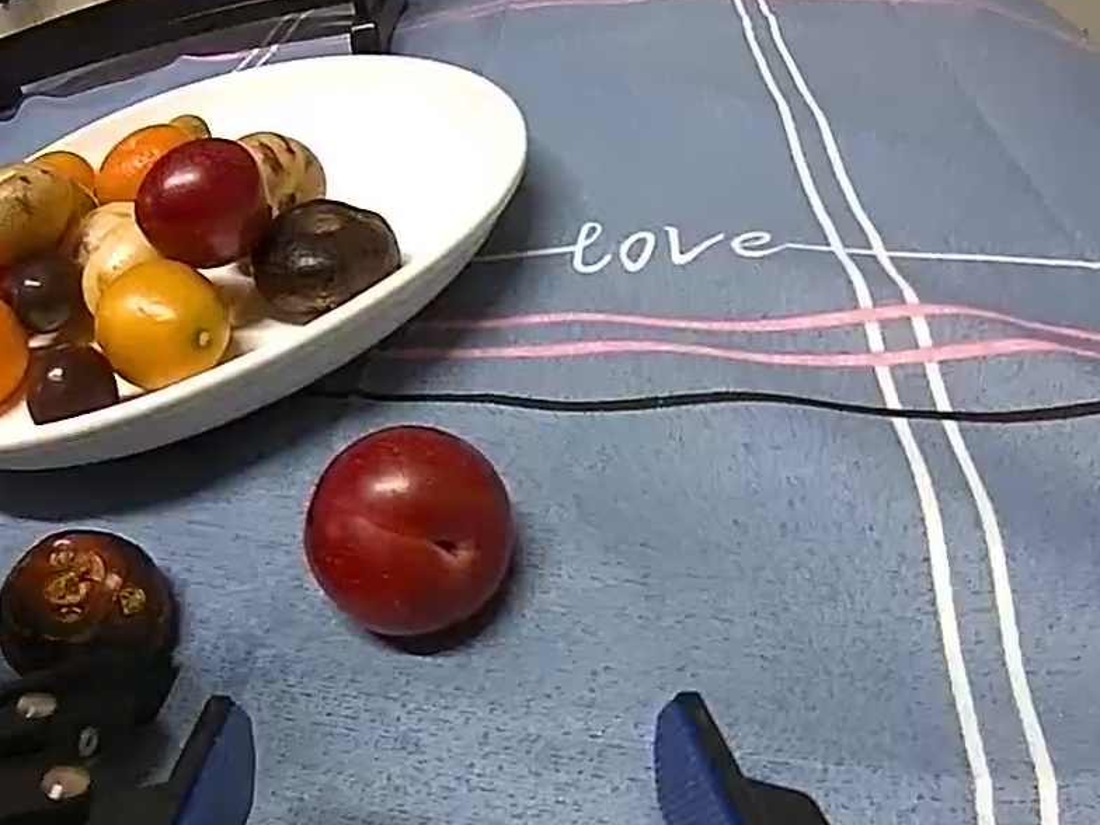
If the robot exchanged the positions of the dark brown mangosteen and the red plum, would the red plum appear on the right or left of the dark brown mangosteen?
left
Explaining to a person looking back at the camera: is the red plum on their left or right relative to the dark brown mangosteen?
left
